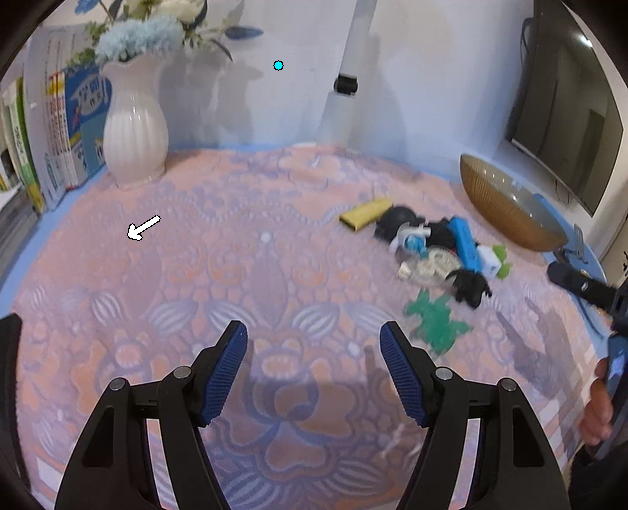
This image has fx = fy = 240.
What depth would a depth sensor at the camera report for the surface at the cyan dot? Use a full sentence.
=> The surface at the cyan dot appears at a camera distance of 0.298 m.
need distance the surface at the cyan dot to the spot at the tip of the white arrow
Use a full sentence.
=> Measured in 3D, the distance from the surface at the cyan dot to the spot at the tip of the white arrow is 0.343 m.
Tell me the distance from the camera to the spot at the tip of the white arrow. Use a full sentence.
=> From the lens, the spot at the tip of the white arrow is about 0.178 m away.
